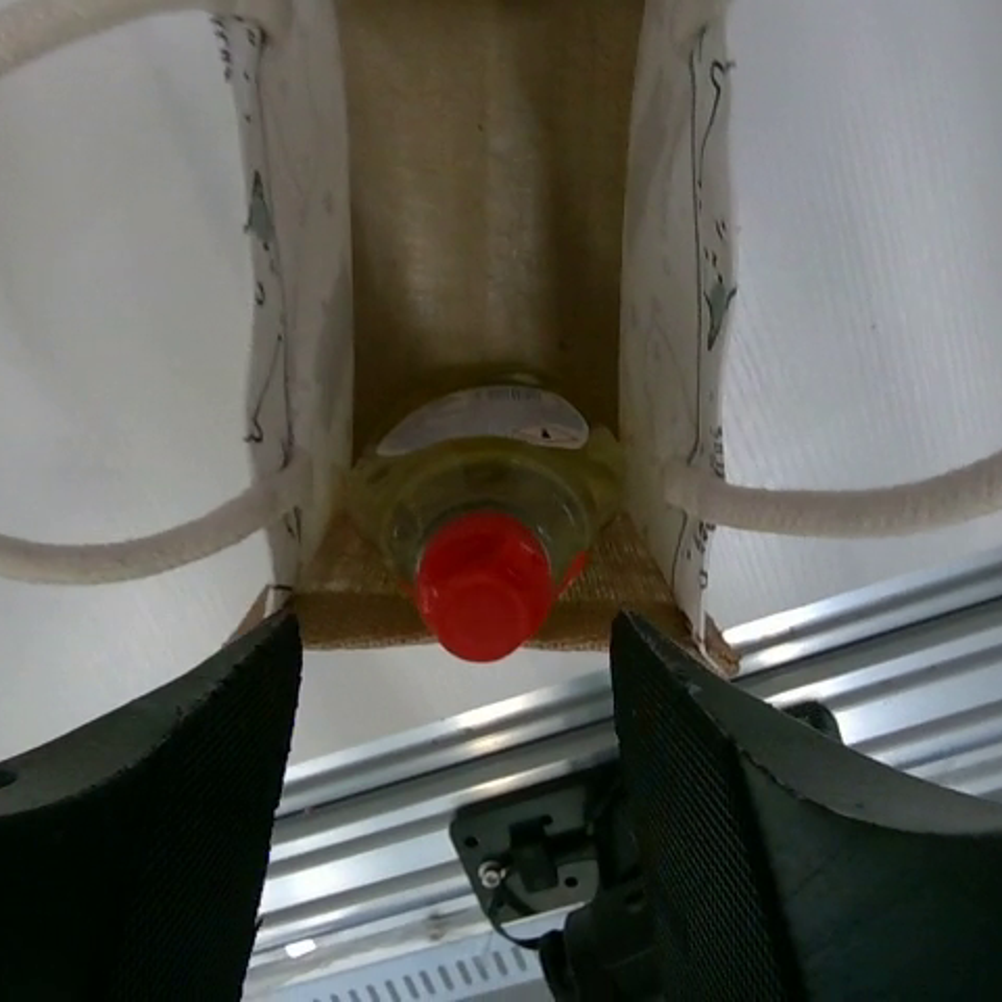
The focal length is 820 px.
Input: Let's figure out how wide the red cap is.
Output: 1.2 inches
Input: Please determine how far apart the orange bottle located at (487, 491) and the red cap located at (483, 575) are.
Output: 1.5 inches
